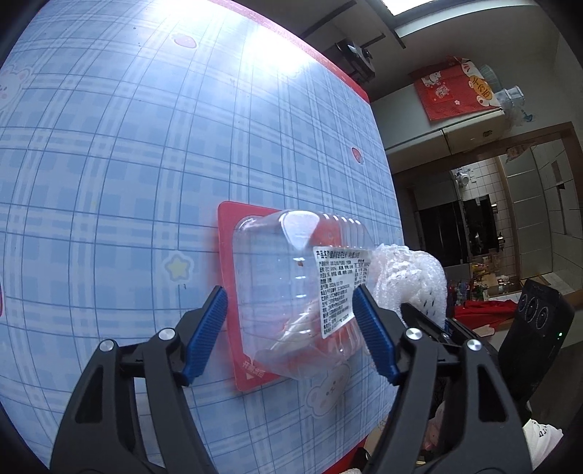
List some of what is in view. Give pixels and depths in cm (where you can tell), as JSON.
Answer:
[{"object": "clear plastic food box", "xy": [295, 288]}, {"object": "blue checked tablecloth", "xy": [128, 146], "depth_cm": 10.3}]

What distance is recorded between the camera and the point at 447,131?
108.1 cm

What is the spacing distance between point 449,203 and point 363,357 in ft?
10.92

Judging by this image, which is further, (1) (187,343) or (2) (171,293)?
(2) (171,293)

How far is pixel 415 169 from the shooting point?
5.704ft

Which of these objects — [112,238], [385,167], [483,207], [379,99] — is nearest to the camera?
[112,238]

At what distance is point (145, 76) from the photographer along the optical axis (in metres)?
0.11

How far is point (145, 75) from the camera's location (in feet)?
0.36

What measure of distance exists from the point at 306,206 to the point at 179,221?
115 mm

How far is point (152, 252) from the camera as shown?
0.11 m

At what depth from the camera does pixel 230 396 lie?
0.12 m

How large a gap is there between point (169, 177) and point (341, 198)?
18.0cm

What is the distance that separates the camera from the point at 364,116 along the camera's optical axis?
1.215 ft

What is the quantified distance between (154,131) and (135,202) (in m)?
0.05

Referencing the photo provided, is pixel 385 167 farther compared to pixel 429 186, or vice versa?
pixel 429 186

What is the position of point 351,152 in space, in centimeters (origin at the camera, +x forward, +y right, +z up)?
(28.9, 8.3, 11.3)

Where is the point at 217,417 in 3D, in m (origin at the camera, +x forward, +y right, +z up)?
(0.105, -0.049, -0.120)

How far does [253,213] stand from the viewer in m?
0.15
